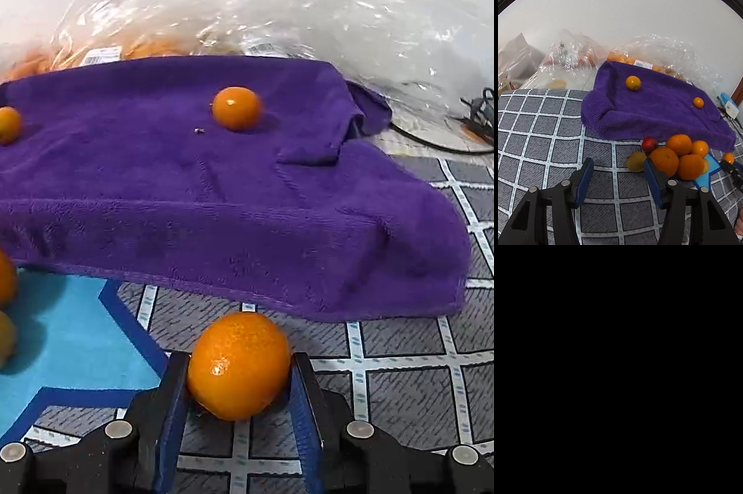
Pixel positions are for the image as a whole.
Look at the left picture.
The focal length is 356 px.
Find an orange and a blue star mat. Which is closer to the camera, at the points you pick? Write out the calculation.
Orange: at (239, 366), depth ≈ 9.8 cm
Blue star mat: at (59, 335), depth ≈ 13.5 cm
Depths: 9.8 < 13.5
Answer: orange
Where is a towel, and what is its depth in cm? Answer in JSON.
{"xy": [163, 203], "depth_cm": 12.9}
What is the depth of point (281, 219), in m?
0.124
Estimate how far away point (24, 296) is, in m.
0.148
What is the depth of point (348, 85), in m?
0.243
